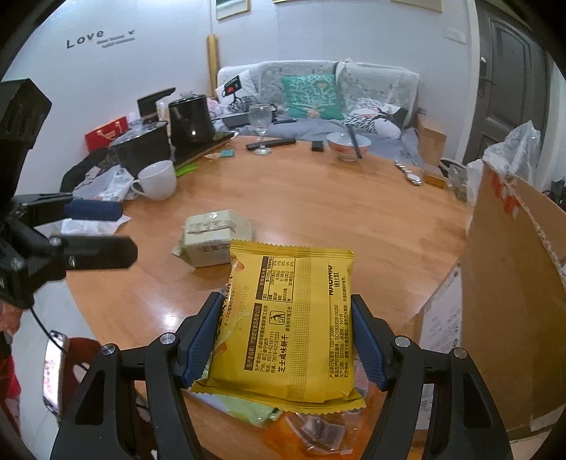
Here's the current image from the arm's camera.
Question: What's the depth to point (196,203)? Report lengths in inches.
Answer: 15.4 in.

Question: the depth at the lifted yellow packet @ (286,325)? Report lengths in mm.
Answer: 99 mm.

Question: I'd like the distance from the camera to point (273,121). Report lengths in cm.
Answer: 131.5 cm.

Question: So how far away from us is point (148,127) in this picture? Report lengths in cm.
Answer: 39.5 cm.

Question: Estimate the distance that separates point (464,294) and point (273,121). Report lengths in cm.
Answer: 148.2 cm.

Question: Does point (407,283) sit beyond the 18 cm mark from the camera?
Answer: Yes.

